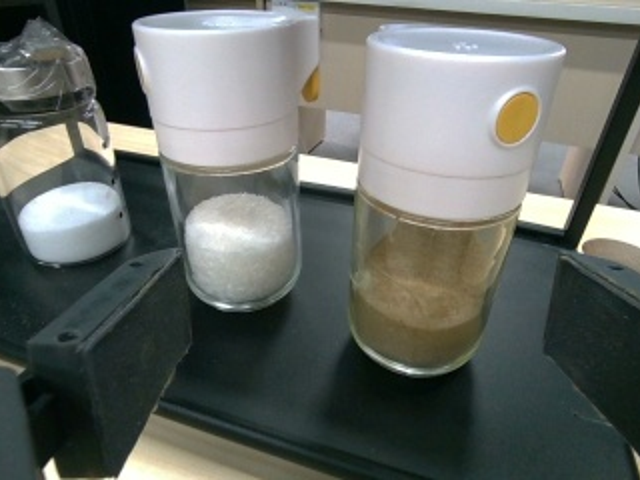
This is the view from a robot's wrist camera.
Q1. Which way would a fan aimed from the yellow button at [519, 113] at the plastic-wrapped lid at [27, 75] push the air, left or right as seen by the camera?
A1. left

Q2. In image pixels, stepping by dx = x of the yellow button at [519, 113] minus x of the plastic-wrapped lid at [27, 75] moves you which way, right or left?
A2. right

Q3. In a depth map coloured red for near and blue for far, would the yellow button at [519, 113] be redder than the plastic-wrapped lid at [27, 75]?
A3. yes

